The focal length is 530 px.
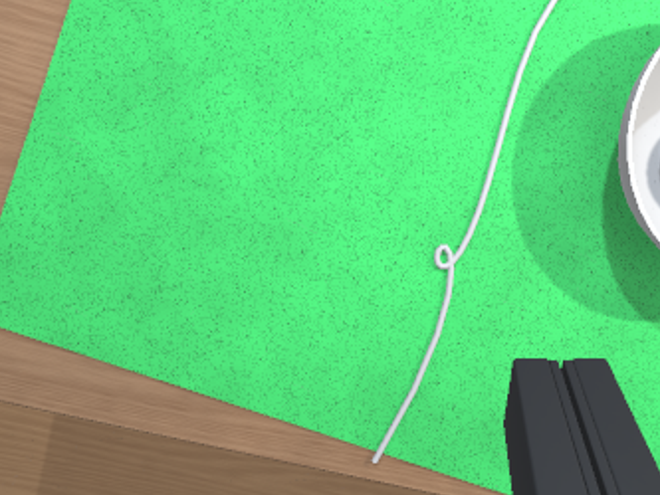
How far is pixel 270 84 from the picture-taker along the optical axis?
0.378m

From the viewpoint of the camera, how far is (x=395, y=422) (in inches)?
15.00

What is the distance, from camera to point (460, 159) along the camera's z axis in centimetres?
37.1

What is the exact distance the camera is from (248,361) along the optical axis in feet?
1.282

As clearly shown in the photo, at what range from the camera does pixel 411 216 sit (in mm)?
376

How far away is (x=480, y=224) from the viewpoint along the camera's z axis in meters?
0.372

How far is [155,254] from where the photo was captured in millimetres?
391

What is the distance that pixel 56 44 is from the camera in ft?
1.280

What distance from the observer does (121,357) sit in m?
0.397
